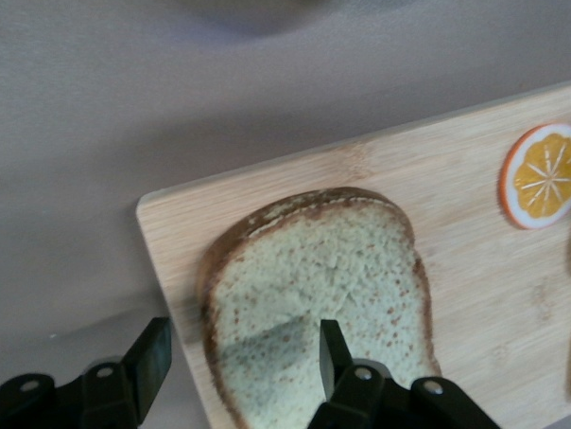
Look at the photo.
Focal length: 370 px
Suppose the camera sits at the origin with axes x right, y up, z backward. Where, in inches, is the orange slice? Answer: (5.7, 0.6, -7.7)
